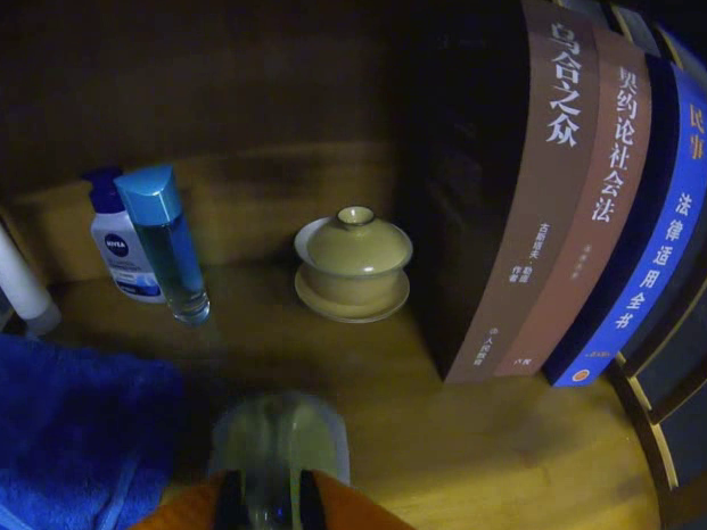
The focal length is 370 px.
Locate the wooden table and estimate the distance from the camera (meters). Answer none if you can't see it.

<503, 450>, 0.184 metres

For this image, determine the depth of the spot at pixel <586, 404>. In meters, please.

Roughly 0.212 metres.

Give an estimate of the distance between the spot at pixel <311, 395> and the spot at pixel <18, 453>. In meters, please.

They're about 0.174 metres apart.

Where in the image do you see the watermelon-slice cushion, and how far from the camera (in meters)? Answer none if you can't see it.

none

